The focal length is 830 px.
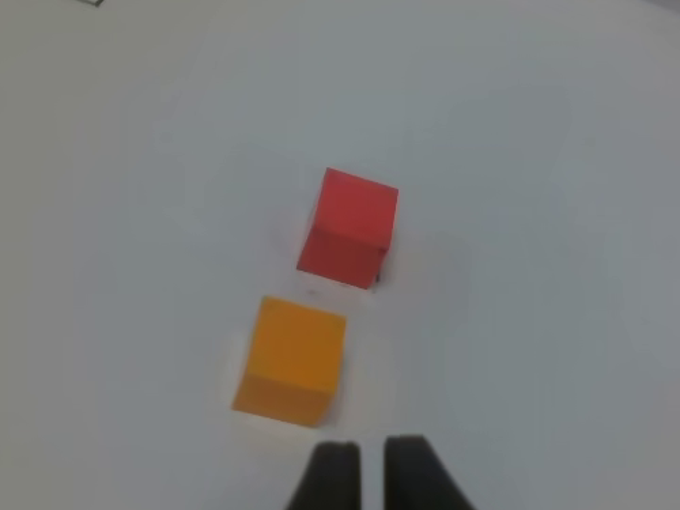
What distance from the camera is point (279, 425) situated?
1.233 feet

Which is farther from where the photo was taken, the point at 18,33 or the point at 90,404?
the point at 18,33

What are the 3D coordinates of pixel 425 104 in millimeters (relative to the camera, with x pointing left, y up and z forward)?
(-55, 97, 538)

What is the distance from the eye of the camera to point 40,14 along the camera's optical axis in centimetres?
49.1

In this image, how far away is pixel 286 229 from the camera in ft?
1.459

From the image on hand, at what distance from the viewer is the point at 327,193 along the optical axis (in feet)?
1.348

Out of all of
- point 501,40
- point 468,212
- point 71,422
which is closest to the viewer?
point 71,422

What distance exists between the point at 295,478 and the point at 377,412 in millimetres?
53

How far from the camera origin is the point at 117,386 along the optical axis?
0.365 metres

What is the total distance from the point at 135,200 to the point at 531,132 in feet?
0.873

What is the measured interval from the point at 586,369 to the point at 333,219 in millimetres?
161

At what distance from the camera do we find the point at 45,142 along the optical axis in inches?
17.15

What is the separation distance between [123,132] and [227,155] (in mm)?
57

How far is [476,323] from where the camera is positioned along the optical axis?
44.2 centimetres

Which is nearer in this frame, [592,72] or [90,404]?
[90,404]

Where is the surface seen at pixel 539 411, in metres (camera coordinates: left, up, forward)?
(-0.101, -0.079, 0.419)

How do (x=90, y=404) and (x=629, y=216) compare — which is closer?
(x=90, y=404)

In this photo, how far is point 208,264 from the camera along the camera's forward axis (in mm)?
417

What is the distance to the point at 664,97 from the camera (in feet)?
2.017

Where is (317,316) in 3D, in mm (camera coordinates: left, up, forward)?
(10, -27, 370)

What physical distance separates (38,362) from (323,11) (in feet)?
1.039

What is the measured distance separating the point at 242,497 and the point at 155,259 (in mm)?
128

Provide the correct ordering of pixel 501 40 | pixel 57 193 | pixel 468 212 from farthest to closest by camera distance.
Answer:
pixel 501 40
pixel 468 212
pixel 57 193
